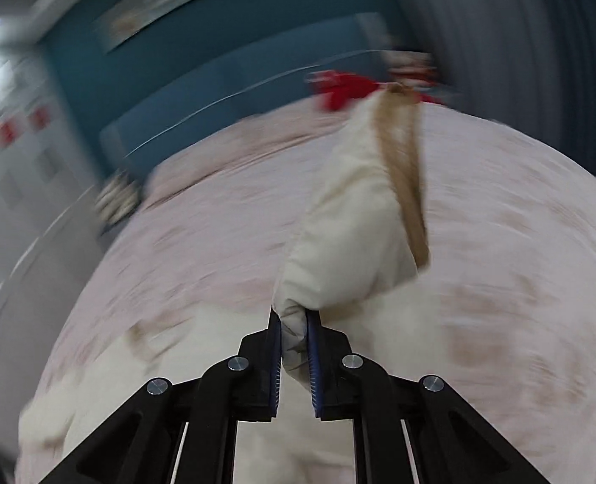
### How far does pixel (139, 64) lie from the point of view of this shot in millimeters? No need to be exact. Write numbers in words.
One thousand two hundred eighty-nine millimetres

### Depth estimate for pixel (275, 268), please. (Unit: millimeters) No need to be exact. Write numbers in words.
Five hundred sixteen millimetres

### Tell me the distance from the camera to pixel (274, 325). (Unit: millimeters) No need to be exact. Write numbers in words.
One hundred two millimetres

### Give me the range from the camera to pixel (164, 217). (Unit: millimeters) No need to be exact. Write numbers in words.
One thousand fifty millimetres

